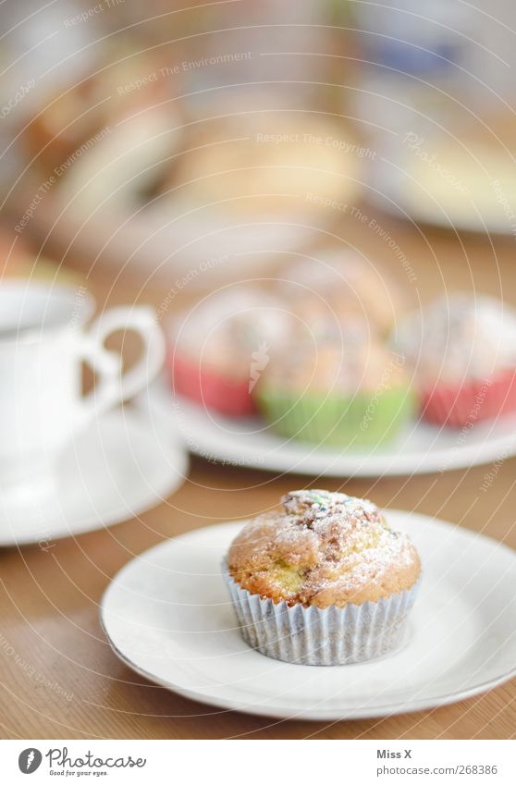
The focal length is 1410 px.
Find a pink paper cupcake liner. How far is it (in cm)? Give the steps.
Location: (209, 386)
Edge pixels: (166, 364), (254, 410)
Apparent size = √((254 − 166)² + (410 − 364)²) = 99 px
Real size ≈ 4.6 cm
Depth = focal length × real size / apparent size = 1410 × 4.6 / 99 = 65.5 cm
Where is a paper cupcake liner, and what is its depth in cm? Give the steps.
Location: (321, 628)
Edge pixels: (239, 624), (404, 631)
Apparent size = √((404 − 239)² + (631 − 624)²) = 165 px
Real size ≈ 5.6 cm
Depth = focal length × real size / apparent size = 1410 × 5.6 / 165 = 47.9 cm
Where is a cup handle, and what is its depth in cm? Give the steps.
Location: (113, 360)
Edge pixels: (83, 424), (144, 305)
Apparent size = √((144 − 83)² + (424 − 305)²) = 134 px
Real size ≈ 5.8 cm
Depth = focal length × real size / apparent size = 1410 × 5.8 / 134 = 61.0 cm
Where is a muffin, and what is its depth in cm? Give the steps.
Location: (323, 581)
Edge pixels: (223, 570), (415, 588)
Apparent size = √((415 − 223)² + (588 − 570)²) = 193 px
Real size ≈ 6.6 cm
Depth = focal length × real size / apparent size = 1410 × 6.6 / 193 = 48.2 cm
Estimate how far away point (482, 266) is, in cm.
84.9
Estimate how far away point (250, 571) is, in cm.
48.7
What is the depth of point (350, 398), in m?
0.626
